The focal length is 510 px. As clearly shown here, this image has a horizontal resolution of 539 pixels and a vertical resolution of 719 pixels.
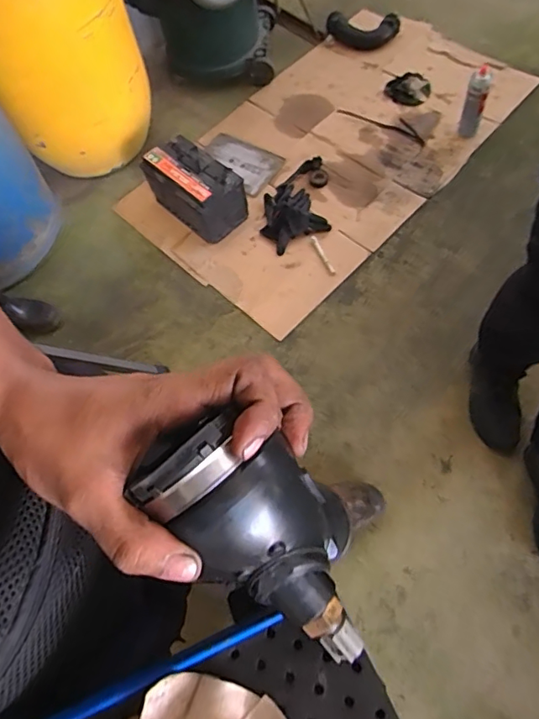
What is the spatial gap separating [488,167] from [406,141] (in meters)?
0.283

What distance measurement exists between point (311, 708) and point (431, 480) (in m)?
1.088

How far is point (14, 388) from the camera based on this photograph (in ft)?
0.864

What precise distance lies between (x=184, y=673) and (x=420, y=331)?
127.5 cm

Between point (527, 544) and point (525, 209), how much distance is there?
1022mm

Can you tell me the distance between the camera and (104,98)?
1496mm

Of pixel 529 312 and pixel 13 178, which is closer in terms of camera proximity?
pixel 529 312

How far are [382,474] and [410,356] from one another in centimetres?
33.4

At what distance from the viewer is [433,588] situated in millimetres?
1151

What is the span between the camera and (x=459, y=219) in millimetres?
1605

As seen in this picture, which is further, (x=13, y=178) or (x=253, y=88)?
(x=253, y=88)

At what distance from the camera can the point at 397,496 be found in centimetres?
125.7

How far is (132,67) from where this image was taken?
1506 millimetres

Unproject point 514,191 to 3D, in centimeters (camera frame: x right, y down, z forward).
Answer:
(78.9, -54.0, 163.4)

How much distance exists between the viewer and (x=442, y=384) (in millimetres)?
1344

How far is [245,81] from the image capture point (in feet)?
6.048

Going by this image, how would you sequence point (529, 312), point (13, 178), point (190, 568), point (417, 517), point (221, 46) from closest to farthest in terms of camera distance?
point (190, 568)
point (529, 312)
point (417, 517)
point (13, 178)
point (221, 46)

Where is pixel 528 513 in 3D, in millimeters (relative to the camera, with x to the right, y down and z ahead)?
(633, 376, 1238)

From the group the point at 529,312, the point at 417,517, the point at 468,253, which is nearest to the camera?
the point at 529,312

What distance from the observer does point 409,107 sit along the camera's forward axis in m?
1.794

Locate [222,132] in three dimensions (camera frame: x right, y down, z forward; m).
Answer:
(-0.173, -0.827, 1.847)

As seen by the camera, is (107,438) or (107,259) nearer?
(107,438)

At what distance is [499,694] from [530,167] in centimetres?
149.8
